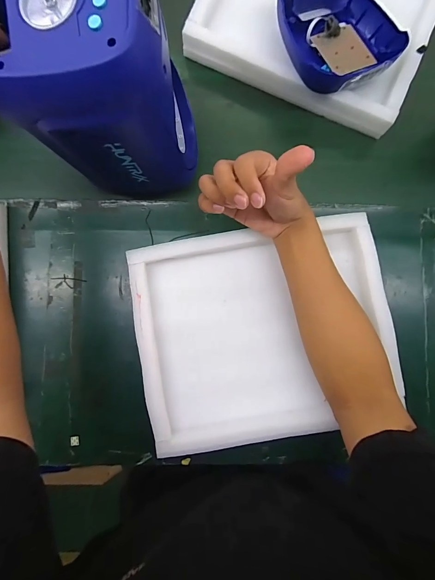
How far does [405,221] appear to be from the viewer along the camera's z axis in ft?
1.554

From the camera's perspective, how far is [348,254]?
1.438 feet

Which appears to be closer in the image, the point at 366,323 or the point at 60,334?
the point at 366,323

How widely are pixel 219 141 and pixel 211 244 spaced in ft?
0.929

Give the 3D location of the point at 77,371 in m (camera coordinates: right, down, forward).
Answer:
(-0.213, 0.125, 0.444)

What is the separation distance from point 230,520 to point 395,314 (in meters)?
0.372

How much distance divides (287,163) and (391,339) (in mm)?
292

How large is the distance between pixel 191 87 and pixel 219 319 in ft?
1.374

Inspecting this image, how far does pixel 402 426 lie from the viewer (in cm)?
31.1

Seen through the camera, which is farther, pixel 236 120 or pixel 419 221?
pixel 236 120

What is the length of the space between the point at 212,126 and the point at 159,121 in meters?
0.281

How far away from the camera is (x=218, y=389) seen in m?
0.425

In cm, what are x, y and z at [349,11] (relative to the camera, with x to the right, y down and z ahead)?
(21.2, -44.8, 47.0)

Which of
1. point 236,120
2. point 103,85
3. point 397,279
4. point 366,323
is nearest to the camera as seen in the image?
point 103,85

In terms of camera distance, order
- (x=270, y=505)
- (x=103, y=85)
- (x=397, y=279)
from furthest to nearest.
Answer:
(x=397, y=279)
(x=270, y=505)
(x=103, y=85)

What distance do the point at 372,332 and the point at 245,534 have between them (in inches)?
10.48

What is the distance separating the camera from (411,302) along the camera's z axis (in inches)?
18.19

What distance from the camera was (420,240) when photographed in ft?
1.544

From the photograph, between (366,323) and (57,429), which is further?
(57,429)

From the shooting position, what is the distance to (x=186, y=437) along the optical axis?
1.324 ft

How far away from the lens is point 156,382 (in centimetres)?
40.9

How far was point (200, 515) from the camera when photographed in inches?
12.47

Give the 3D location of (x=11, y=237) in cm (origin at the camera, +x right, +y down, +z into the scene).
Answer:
(-32.3, -8.3, 45.6)
